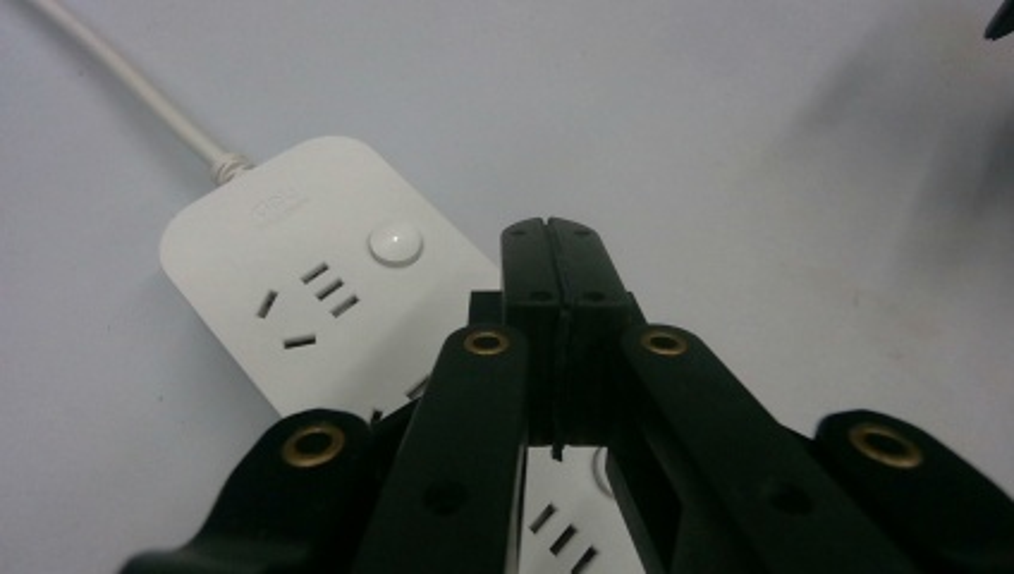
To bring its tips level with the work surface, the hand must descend 0.06 m.
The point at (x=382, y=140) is 0.00 m above the work surface.
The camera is 0.16 m above the work surface.
